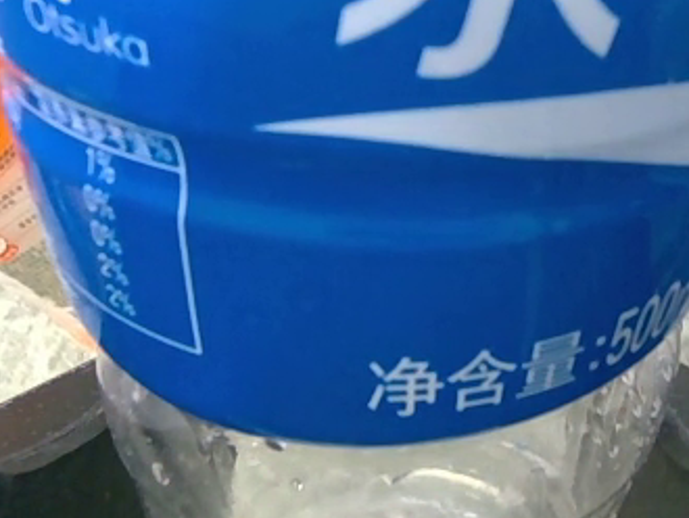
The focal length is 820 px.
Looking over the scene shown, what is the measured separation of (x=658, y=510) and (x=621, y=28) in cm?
5.5

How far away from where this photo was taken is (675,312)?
6.7cm

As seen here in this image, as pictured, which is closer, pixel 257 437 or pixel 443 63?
pixel 443 63

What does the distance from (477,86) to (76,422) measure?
0.199 ft

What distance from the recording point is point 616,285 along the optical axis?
5.8 centimetres

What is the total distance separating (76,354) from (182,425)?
0.319 meters

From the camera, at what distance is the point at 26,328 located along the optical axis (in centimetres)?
38.6

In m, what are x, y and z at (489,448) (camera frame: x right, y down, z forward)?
(0.012, 0.016, 0.069)

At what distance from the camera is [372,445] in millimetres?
64

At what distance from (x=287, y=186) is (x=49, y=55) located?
17mm

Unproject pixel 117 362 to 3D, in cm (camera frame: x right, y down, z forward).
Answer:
(-1.8, 0.8, 7.0)

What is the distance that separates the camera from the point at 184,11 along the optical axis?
0.046 meters

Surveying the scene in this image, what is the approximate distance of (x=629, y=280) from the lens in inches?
2.30

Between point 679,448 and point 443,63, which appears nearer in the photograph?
point 443,63

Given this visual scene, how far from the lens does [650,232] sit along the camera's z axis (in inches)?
2.22

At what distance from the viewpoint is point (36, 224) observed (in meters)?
0.252

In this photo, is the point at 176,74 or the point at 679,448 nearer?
the point at 176,74

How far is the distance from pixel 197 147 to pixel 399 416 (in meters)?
0.025

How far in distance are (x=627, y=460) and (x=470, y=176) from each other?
0.144 feet

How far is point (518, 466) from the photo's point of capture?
70 mm

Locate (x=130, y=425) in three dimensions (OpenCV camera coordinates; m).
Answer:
(-0.020, 0.015, 0.081)
